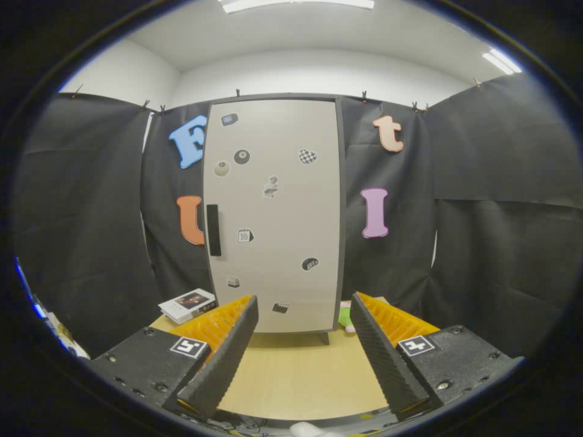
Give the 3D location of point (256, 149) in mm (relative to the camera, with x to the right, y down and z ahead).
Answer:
(-83, -186, 439)

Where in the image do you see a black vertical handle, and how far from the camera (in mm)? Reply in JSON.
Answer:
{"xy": [213, 230], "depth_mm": 449}

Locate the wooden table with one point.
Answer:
(294, 377)

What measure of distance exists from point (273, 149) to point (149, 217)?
1062 mm

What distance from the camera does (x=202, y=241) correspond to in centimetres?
106.1

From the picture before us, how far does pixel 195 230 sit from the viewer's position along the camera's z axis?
1.063 meters

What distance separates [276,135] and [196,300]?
0.800 m

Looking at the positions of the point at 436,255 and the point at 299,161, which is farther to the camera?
the point at 436,255

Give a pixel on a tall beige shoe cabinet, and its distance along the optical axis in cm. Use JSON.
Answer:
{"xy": [275, 213], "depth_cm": 45.2}

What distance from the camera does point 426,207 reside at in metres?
1.023

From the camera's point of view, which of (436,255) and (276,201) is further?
(436,255)

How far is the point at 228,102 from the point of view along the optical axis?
42.6cm

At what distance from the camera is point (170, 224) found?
1.050 meters

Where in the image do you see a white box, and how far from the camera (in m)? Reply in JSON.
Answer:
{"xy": [187, 305], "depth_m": 0.682}

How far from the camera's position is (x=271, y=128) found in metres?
0.435

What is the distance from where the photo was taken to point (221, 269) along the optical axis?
46.4 centimetres

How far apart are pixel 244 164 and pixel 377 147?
2.999 feet

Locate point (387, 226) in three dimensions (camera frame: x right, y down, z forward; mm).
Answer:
(554, 46, 1062)

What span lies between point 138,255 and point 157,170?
631mm

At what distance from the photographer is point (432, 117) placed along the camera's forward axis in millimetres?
880

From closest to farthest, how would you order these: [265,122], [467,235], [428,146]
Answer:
[265,122] → [467,235] → [428,146]
